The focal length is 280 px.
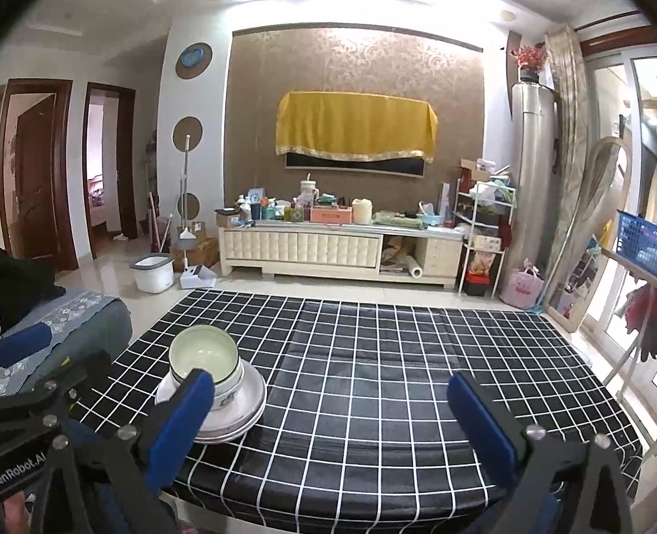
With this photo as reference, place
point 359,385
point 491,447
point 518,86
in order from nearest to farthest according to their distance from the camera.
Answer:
point 491,447, point 359,385, point 518,86

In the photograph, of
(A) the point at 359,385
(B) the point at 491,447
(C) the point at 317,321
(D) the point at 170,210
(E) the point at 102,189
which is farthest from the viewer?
(E) the point at 102,189

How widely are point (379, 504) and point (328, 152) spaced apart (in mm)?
2056

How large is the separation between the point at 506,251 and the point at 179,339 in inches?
82.92

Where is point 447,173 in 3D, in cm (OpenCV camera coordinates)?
(92.7, -75.4, 198.9)

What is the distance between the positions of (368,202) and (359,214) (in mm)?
101

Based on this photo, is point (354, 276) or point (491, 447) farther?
point (354, 276)

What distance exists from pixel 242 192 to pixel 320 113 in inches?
34.85

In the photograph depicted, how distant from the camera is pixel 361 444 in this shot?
1.145ft

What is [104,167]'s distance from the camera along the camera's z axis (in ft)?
9.486

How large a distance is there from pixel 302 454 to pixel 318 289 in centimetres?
153.5

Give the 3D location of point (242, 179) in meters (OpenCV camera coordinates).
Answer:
(-0.699, -0.723, 2.146)

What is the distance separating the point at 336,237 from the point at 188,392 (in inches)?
71.38

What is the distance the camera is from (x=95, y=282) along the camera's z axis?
5.907ft

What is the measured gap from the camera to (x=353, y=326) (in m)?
0.666

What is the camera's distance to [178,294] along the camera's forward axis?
1694 millimetres

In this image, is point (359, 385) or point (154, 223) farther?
point (154, 223)

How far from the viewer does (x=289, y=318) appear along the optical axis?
2.261ft

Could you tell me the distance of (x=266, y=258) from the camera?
1.965 m

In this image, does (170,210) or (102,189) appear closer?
(170,210)

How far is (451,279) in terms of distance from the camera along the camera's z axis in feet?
6.388

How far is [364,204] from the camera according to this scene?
1828mm

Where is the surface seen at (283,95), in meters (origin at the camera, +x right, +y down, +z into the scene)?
(-0.347, -1.354, 1.885)
